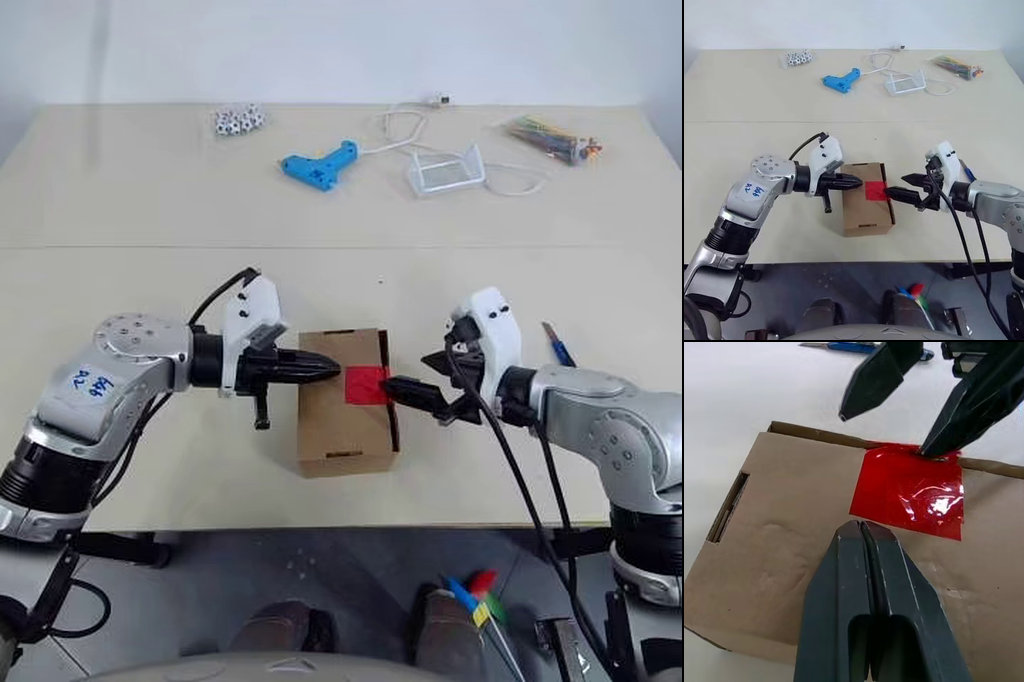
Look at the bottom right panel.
How wide is the red tape near (911, 490), so I know how far to open the claw?
(1) 2 centimeters
(2) 1 centimeter
(3) 9 centimeters
(4) 4 centimeters

4

camera to the red tape near (911, 490) distance pls
(1) 11 centimeters
(2) 5 centimeters

1

